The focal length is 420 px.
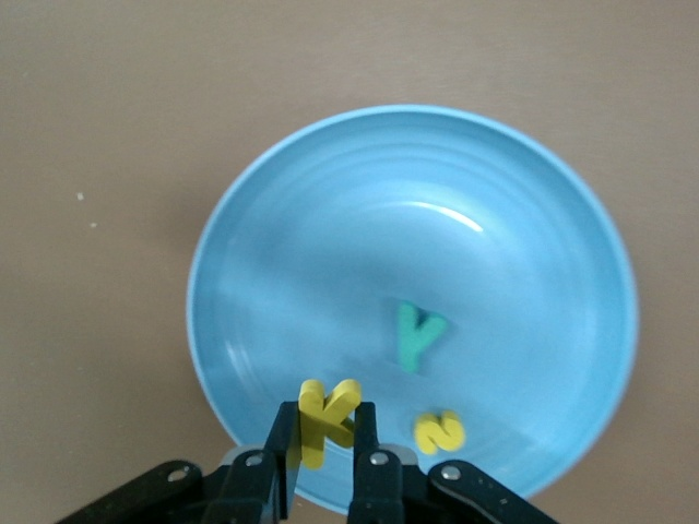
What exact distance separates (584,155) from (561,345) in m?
0.087

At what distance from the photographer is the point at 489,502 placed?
9.7 cm

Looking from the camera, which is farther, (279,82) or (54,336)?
(54,336)

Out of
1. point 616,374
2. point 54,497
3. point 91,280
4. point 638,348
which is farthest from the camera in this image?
point 54,497

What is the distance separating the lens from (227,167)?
20.7 centimetres

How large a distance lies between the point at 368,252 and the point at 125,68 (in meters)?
0.148

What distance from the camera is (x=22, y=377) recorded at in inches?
9.76

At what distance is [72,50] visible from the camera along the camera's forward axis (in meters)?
0.204

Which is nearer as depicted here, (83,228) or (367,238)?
(367,238)

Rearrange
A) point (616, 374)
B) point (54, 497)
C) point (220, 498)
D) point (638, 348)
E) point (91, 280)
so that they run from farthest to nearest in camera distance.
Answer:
1. point (54, 497)
2. point (91, 280)
3. point (638, 348)
4. point (616, 374)
5. point (220, 498)

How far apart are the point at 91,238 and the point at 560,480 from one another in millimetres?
281

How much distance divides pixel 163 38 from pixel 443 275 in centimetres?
17.3

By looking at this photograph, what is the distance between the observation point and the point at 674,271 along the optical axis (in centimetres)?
19.4

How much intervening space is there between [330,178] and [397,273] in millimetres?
55

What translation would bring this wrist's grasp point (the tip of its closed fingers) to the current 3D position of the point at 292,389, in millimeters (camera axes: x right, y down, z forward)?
(-21, 2, 56)

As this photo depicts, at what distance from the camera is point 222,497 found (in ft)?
0.310

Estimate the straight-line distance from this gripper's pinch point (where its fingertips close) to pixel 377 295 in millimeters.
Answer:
68

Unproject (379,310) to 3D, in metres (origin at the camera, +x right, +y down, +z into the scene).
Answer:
(0.013, 0.022, 0.209)

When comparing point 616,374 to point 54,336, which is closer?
point 616,374

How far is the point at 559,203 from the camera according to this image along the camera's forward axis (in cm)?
17.8

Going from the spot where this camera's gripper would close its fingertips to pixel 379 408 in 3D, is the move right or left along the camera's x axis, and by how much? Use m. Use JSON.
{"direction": "right", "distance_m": 0.024}

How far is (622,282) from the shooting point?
0.573 ft

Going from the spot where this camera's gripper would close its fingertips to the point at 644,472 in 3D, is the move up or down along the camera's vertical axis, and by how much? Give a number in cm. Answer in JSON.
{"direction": "down", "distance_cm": 4.3}

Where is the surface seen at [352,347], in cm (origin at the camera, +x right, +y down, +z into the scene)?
(0.0, 4.1, 21.4)

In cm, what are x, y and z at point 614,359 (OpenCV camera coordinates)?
(11.4, 4.1, 18.3)

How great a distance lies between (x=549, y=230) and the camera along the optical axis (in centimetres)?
18.6

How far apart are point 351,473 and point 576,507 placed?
123 mm
